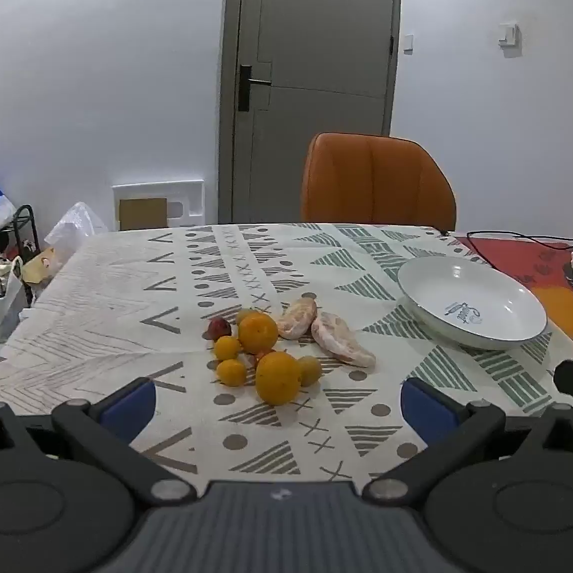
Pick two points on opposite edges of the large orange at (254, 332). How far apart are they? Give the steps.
True size ≈ 3.8 cm
Edges: (238, 336), (277, 328)
Apparent size = √((277 − 238)² + (336 − 328)²) = 40 px
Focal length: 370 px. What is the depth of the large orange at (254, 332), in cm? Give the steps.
Distance = focal length × true size ÷ apparent size = 370 × 3.8 ÷ 40 = 35.1 cm
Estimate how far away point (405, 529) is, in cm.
4.8
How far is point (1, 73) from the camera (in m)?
1.199
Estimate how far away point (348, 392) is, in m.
0.317
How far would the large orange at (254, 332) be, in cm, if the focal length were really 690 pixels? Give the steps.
Distance = focal length × true size ÷ apparent size = 690 × 3.8 ÷ 40 = 65.5 cm
